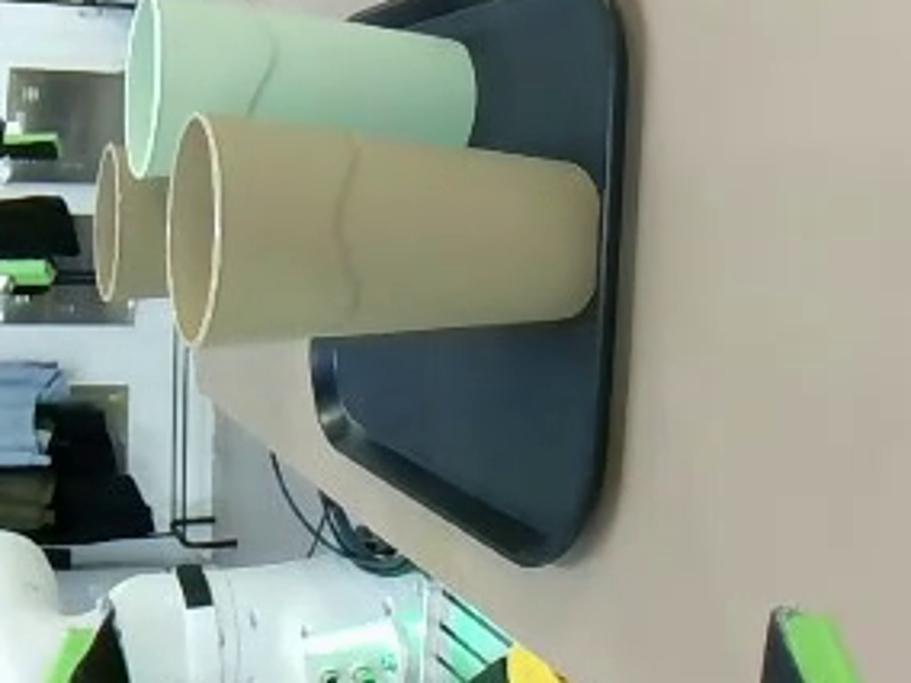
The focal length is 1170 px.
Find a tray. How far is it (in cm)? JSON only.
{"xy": [485, 421], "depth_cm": 54.4}
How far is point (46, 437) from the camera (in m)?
4.013
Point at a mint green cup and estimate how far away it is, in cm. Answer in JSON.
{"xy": [206, 59], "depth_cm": 48.5}
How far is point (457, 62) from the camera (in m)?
0.550
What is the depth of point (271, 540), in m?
4.014
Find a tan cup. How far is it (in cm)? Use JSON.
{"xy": [306, 229], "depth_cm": 39.1}
